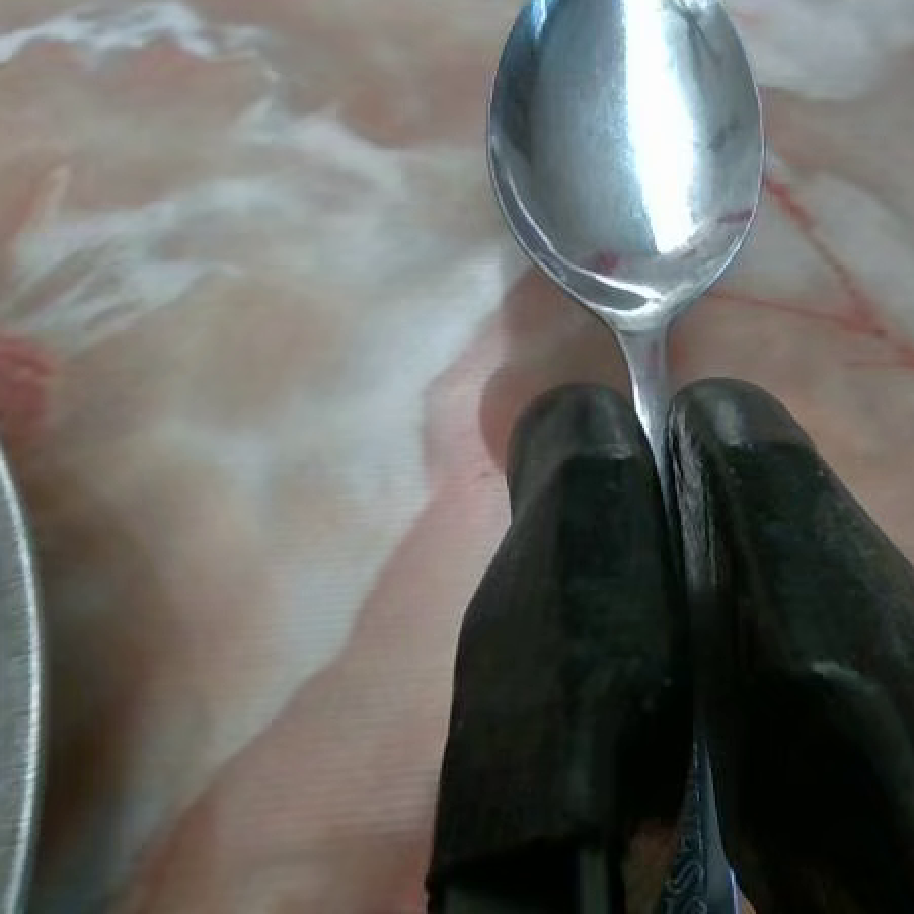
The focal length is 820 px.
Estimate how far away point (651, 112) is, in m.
0.119
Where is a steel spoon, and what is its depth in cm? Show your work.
Position in the image: (629, 134)
Opposite edges: (493, 181), (738, 248)
Size in the image = √((738 − 493)² + (248 − 181)²) = 254 px
Actual size ≈ 3.8 cm
Depth = focal length × actual size ÷ size in the image = 820 × 3.8 ÷ 254 = 12.3 cm
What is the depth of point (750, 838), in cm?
6.7
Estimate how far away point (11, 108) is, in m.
0.180
